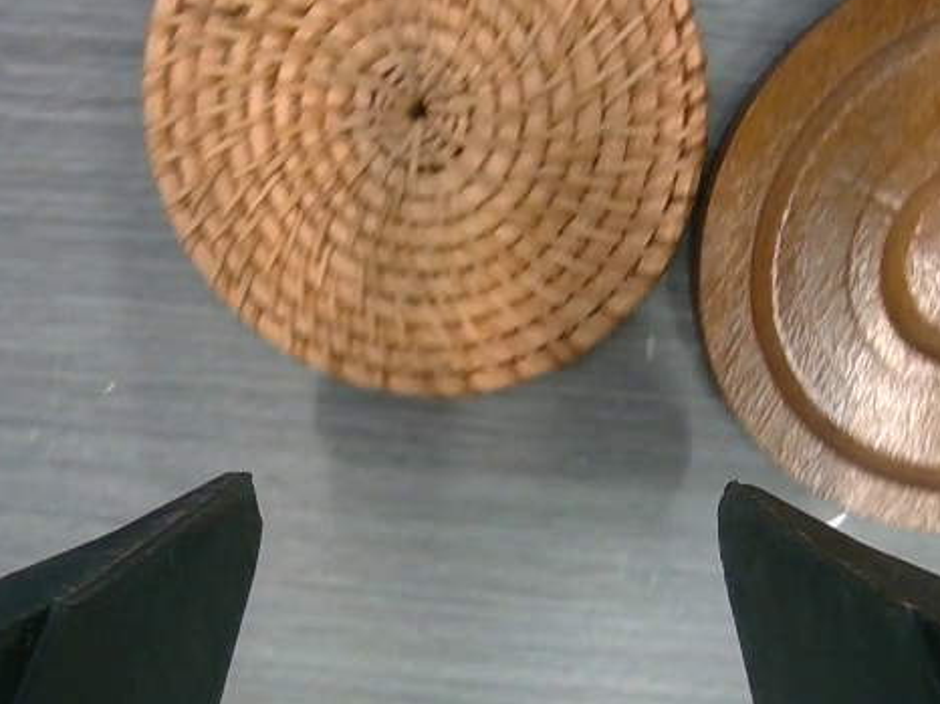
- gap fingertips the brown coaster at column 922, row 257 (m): 0.092
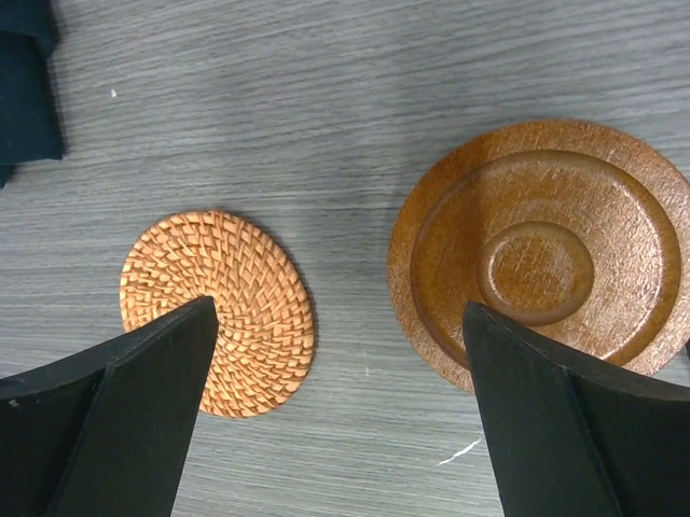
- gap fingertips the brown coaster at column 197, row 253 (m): 0.083
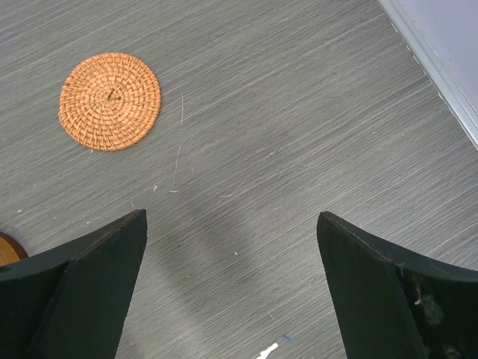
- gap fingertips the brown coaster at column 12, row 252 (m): 0.222
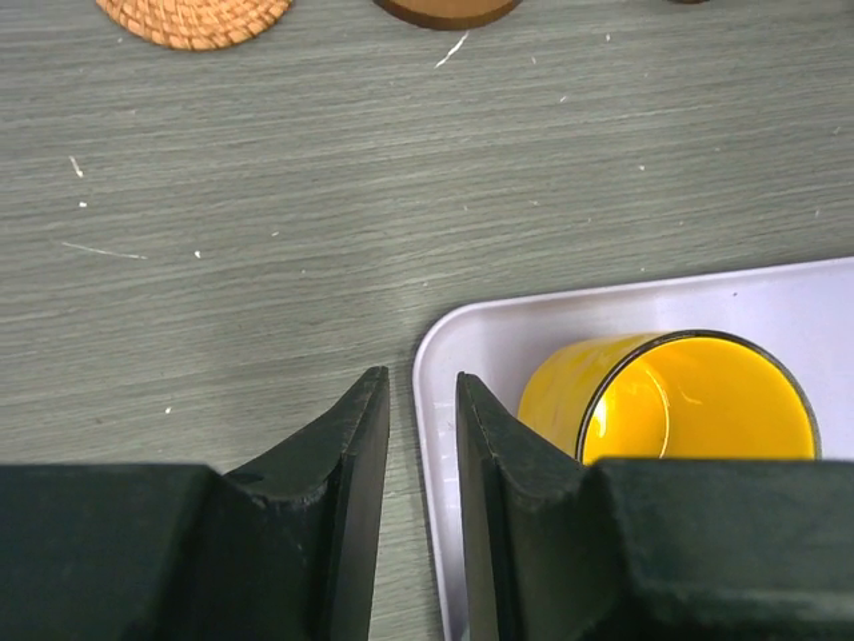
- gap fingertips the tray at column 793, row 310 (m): 0.233
